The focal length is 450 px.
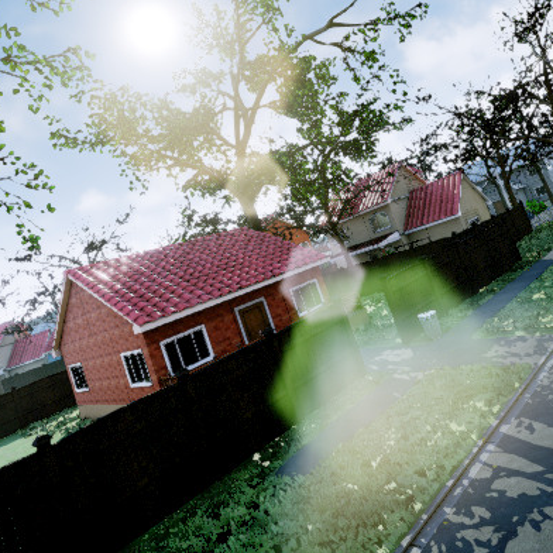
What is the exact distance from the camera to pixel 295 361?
12903 millimetres

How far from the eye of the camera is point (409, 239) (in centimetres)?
3955

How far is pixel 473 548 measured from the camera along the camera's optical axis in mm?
6268

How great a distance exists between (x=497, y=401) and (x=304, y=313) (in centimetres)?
1259

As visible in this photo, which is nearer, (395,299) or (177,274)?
(395,299)

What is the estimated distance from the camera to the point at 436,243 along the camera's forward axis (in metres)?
27.5

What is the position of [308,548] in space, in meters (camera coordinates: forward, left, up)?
(7.35, -0.49, -4.05)

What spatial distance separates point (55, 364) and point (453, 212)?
155 feet

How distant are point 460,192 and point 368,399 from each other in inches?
1142

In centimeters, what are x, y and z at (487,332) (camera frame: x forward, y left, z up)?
(1461, -676, -170)

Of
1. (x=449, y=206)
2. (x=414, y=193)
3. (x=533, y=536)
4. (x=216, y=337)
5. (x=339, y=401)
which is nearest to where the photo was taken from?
(x=533, y=536)

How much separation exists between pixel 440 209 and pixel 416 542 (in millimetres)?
33855

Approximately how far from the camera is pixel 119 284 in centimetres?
1918

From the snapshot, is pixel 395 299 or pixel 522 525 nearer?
pixel 522 525

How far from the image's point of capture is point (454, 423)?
30.7 feet

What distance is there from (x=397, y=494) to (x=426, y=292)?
11.2 metres

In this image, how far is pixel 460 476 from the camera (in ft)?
25.9

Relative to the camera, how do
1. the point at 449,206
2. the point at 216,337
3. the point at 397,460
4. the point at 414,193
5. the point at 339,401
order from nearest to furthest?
the point at 397,460 → the point at 339,401 → the point at 216,337 → the point at 449,206 → the point at 414,193

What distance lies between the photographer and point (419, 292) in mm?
17531

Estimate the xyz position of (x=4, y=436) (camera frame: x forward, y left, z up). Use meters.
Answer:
(27.97, 15.83, -9.14)

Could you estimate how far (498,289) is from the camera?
19646 mm

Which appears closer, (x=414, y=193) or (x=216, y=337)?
(x=216, y=337)

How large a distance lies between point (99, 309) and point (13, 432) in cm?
1437
